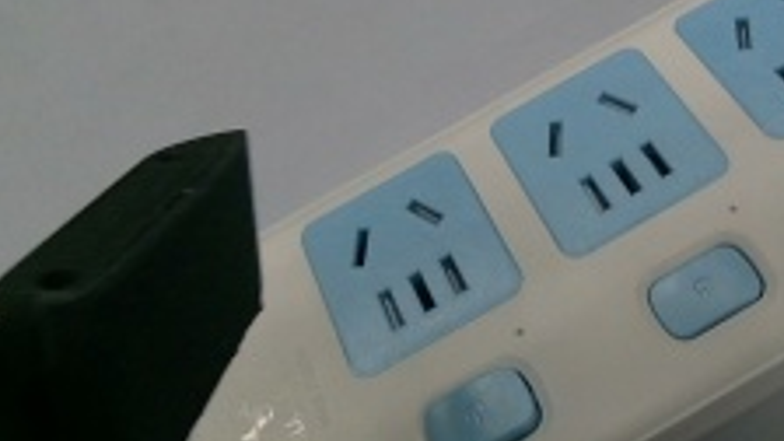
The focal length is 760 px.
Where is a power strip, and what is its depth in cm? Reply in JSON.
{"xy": [558, 292], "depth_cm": 12.9}
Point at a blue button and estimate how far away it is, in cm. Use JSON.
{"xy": [484, 414], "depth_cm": 12.0}
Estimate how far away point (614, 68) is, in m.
0.149
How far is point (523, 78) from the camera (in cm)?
19.0
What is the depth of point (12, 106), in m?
0.227
